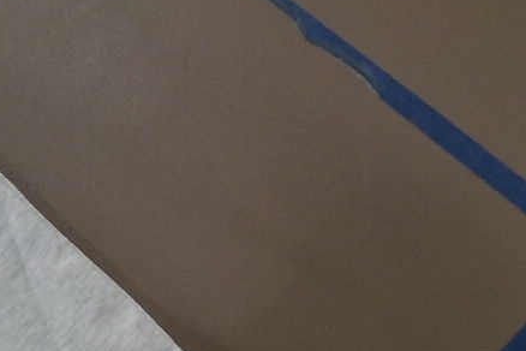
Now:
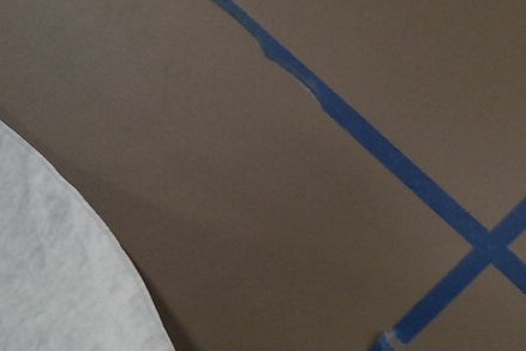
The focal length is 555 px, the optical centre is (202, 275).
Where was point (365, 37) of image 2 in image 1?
[427, 14]
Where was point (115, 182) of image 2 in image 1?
[127, 195]
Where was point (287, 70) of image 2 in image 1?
[334, 54]
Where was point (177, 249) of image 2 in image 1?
[206, 274]
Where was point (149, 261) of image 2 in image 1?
[172, 290]
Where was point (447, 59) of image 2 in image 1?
out of view
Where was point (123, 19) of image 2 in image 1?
[131, 4]
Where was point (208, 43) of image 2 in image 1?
[235, 27]
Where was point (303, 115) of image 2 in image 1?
[356, 107]
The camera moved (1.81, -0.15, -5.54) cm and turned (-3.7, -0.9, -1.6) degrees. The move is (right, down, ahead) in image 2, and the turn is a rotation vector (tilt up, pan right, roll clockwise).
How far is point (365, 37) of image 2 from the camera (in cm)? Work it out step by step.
In image 1: (427, 14)
Lens distortion: small
Corrected for the turn = (427, 14) rotated by (3.7, 0.9, 1.6) degrees = (453, -26)
Parallax in x = 453 - 365 = 88 px
Pixels from centre = 453 - 202 = 251 px
Depth = (focal length * move right - pixels from centre * move ahead) / parallax = (555 * 1.81 - 251 * (-5.54)) / 88 = (1004.55 - (-1390.54)) / 88 = 2395.09 / 88 = 27.2 cm
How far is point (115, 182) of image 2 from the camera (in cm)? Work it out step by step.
In image 1: (127, 195)
Lens distortion: small
Corrected for the turn = (127, 195) rotated by (3.7, 0.9, 1.6) degrees = (138, 156)
Parallax in y = 156 - 182 = -26 px
Pixels from centre = 156 - 275 = -119 px
Depth = (focal length * move down - pixels from centre * move ahead) / parallax = (555 * (-0.15) - (-119) * (-5.54)) / (-26) = (-83.25 - 659.26) / (-26) = -742.51 / (-26) = 28.6 cm
